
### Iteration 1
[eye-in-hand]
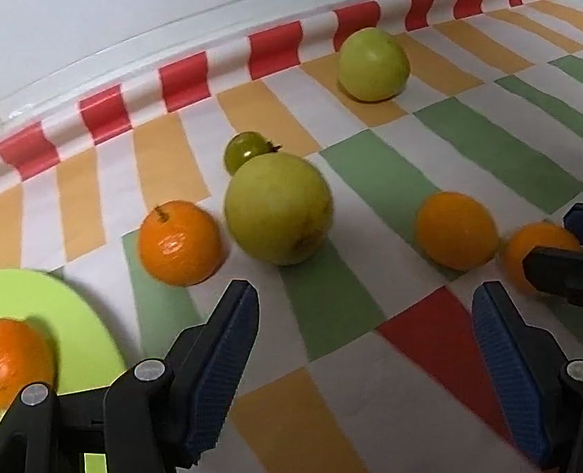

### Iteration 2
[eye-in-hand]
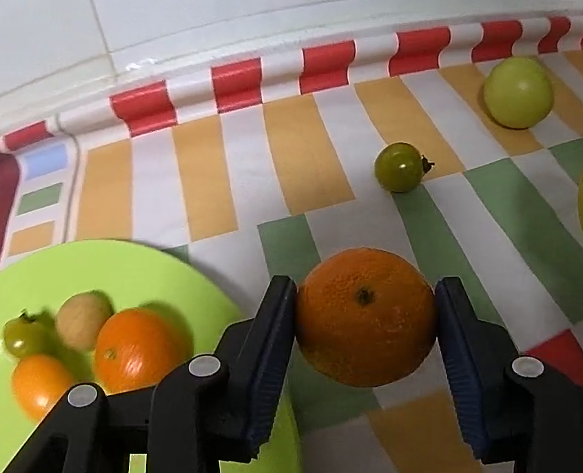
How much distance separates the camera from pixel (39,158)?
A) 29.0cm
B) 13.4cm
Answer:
A) 29.0cm
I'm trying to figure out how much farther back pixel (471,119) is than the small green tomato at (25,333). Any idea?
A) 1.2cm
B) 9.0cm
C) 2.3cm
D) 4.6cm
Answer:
B) 9.0cm
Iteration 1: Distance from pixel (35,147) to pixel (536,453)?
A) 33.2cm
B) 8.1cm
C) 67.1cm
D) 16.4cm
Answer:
A) 33.2cm
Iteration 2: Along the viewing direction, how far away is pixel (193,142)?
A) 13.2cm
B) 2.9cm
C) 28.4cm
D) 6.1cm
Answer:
C) 28.4cm
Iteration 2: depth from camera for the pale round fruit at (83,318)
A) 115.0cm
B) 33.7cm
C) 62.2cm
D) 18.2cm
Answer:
D) 18.2cm
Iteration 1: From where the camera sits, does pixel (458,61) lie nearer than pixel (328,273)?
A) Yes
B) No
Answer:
B) No
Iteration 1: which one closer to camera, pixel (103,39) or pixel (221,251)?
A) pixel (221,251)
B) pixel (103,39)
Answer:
A) pixel (221,251)
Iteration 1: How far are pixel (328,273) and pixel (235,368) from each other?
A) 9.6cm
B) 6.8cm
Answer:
A) 9.6cm
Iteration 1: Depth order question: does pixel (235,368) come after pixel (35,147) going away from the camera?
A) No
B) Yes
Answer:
A) No
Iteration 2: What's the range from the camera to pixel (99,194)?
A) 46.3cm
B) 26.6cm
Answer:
B) 26.6cm
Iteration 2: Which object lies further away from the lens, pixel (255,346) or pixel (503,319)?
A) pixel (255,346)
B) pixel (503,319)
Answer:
B) pixel (503,319)
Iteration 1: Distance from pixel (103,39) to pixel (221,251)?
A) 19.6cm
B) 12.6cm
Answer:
A) 19.6cm
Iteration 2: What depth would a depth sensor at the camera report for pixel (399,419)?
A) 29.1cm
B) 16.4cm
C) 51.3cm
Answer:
B) 16.4cm
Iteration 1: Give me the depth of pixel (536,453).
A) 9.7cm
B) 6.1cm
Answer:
B) 6.1cm
